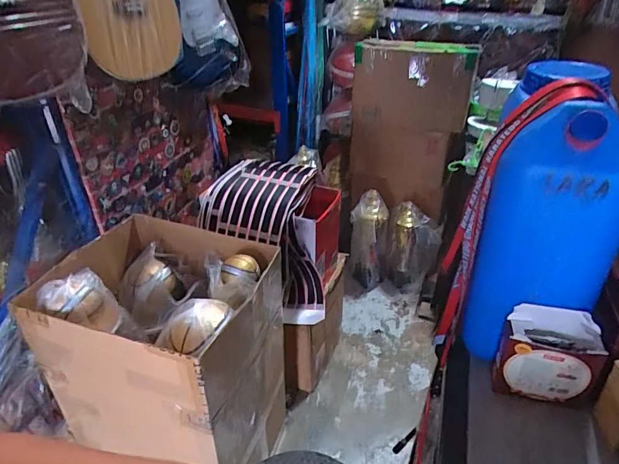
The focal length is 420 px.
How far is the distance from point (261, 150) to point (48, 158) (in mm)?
1500

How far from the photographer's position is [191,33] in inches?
68.82

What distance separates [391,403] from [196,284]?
0.852 m

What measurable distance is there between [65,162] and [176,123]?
47.3 centimetres

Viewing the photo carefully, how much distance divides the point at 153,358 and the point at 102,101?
90.2 centimetres

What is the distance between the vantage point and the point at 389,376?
1597 millimetres

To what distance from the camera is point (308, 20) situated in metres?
2.079

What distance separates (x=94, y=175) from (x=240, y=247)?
1.625 ft

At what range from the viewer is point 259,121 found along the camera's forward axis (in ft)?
9.042

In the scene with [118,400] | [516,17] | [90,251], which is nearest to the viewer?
[118,400]

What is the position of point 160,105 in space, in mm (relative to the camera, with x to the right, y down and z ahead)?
(-520, -442, 1480)

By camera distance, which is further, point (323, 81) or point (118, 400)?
point (323, 81)

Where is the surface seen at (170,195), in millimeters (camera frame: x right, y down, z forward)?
(-490, -129, 1501)

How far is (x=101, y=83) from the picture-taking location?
4.159ft

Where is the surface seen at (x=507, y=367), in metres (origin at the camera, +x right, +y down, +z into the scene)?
(0.293, 0.202, 0.610)

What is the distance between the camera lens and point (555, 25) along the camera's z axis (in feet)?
7.130

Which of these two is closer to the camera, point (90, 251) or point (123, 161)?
point (90, 251)

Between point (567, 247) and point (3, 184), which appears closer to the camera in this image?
point (567, 247)

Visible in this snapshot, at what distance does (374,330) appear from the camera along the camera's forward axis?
179.2 centimetres

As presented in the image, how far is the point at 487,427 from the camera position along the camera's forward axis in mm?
607

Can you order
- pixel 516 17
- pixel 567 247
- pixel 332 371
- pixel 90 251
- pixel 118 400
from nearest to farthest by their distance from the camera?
pixel 567 247 → pixel 118 400 → pixel 90 251 → pixel 332 371 → pixel 516 17

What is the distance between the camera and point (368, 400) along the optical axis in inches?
59.65

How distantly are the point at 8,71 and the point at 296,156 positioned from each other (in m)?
1.289
